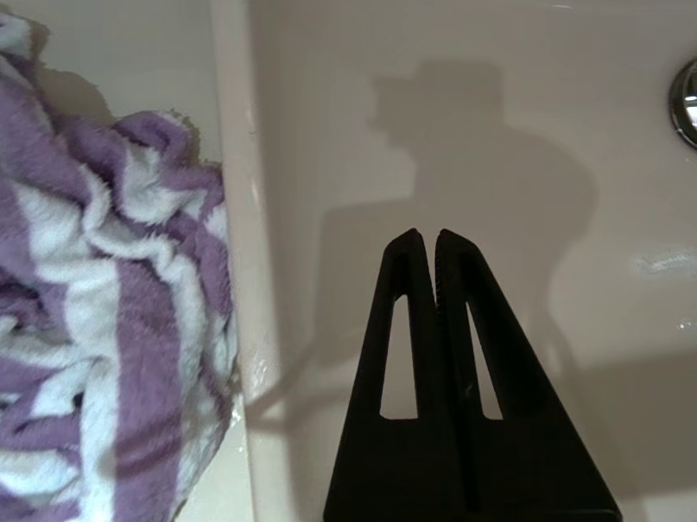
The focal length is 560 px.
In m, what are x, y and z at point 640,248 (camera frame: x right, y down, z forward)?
(0.173, -0.007, 0.321)

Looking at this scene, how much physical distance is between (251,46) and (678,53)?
0.260 meters

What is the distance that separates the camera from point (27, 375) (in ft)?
0.771

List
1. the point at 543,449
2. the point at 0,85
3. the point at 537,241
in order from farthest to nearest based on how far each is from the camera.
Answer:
the point at 537,241
the point at 0,85
the point at 543,449

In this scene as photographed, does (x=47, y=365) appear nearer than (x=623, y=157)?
Yes

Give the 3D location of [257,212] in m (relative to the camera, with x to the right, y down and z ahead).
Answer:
(-0.035, -0.019, 0.220)

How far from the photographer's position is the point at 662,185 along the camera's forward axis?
32.4 centimetres

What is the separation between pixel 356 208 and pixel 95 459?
161 millimetres

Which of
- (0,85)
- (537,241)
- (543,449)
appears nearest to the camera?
(543,449)

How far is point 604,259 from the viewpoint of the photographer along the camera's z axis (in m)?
0.321

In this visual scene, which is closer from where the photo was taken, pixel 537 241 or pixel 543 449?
pixel 543 449

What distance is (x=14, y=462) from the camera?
23.5 centimetres

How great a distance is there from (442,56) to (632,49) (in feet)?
0.384

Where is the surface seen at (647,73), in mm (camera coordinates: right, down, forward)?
(180, -113, 327)

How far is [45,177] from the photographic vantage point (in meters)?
0.220

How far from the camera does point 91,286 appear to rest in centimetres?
23.8

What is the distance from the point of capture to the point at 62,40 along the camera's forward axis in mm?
279

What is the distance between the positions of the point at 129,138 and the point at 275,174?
0.241 feet

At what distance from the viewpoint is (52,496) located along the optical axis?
0.790 feet

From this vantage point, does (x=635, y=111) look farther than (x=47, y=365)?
Yes

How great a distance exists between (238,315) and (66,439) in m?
0.099

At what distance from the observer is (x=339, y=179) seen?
0.933 ft

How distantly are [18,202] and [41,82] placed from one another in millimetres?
86
